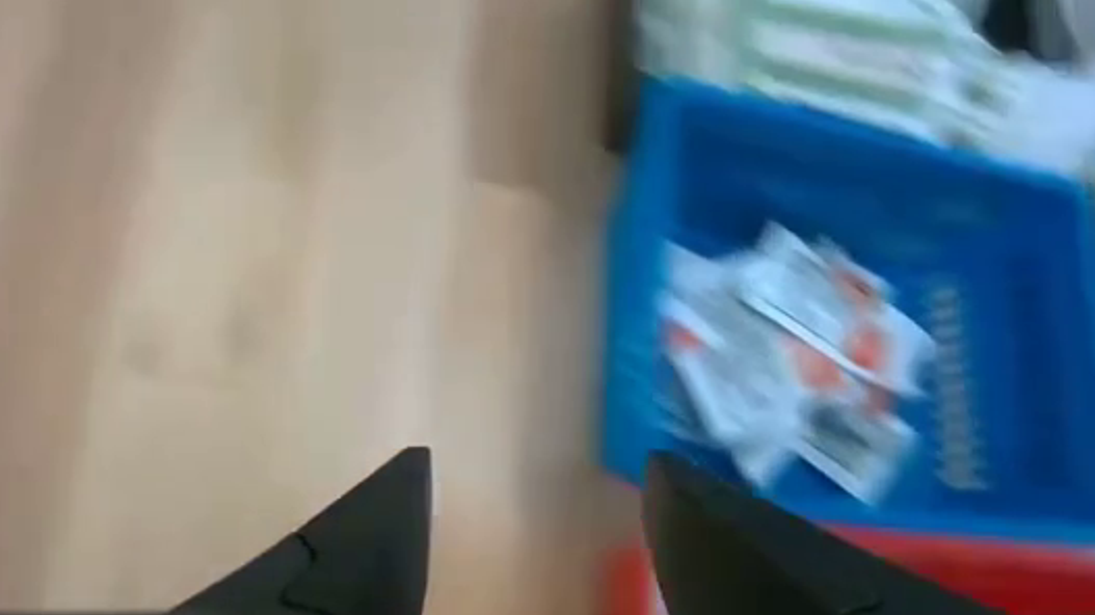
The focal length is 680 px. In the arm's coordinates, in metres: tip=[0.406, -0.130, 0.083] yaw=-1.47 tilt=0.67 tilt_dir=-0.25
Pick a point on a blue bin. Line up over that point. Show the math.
Blue bin: pixel (960, 223)
Going straight down, the gripper lands at: (431, 504)
Offset right in the image ≈ 0.171 m
Offset up in the image ≈ 0.092 m
Image right, in the arm's axes = (cos(yaw), sin(yaw)) = (cos(-1.47), sin(-1.47)) = (0.101, -0.995)
Image up, in the arm's axes = (-sin(yaw), cos(yaw)) = (0.995, 0.101)
Move = offset right * image right + offset up * image up = 0.171 * (0.101, -0.995) + 0.092 * (0.995, 0.101) = (0.109, -0.161) m
New position = tip + move = (0.406, -0.130) + (0.109, -0.161) = (0.515, -0.291) m
Length of the move = sqrt(0.109^2 + (-0.161)^2) = 0.194 m
Lined up before moving (within 0.02 m)? 0.194 >= 0.02, so no
